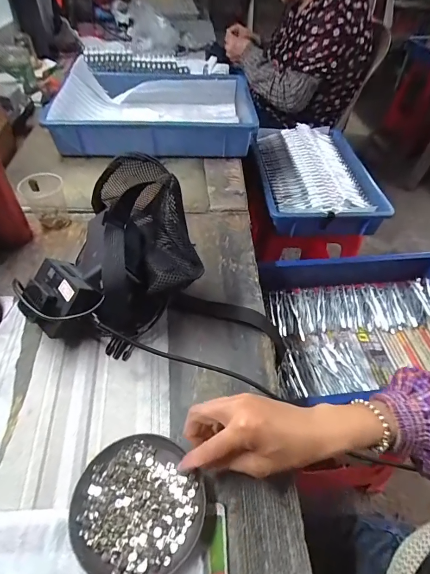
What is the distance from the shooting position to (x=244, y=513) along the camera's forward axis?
31.6 centimetres

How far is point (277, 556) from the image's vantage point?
29.6cm

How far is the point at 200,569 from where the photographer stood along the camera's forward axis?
0.28 metres

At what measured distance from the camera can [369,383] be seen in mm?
562

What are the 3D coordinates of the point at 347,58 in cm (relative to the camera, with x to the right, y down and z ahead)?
(38.5, -66.1, 97.0)

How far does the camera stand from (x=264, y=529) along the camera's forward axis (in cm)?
30.9

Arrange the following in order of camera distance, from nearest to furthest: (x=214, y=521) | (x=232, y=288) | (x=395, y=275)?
1. (x=214, y=521)
2. (x=232, y=288)
3. (x=395, y=275)

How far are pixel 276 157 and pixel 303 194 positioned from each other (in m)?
0.17

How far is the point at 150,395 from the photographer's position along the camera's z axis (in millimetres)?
387

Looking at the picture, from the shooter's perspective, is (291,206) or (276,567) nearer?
(276,567)

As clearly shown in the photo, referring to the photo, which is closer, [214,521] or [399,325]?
[214,521]

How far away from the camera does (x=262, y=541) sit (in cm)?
30.3

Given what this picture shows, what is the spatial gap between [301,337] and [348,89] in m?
0.87

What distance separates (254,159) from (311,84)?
13.30 inches

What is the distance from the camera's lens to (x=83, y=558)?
27.5 centimetres

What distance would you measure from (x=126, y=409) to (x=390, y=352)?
481mm

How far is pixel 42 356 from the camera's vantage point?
412 millimetres

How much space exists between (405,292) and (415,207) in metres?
1.23

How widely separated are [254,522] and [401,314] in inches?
19.76

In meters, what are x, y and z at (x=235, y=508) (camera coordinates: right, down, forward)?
(0.020, 0.211, 0.318)

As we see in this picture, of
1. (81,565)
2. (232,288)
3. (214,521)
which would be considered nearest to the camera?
(81,565)

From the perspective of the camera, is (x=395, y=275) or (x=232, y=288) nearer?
(x=232, y=288)

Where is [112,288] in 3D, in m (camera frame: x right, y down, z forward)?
(-0.116, 0.002, 0.380)
